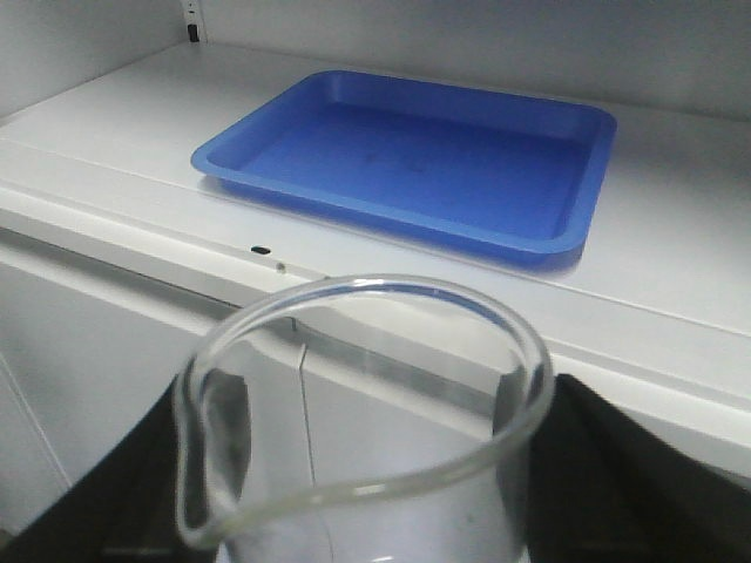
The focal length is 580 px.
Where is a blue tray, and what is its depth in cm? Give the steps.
Pixel: (399, 158)
Opposite edges: (245, 116), (597, 196)
Size in pixels = √((597 - 245)² + (196 - 116)²) = 361 px
Actual size ≈ 32.6 cm
Depth = focal length × actual size / size in pixels = 580 × 32.6 / 361 = 52.4 cm
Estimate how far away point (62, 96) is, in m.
0.687
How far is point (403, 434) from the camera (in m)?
0.379
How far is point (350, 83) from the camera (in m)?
0.656
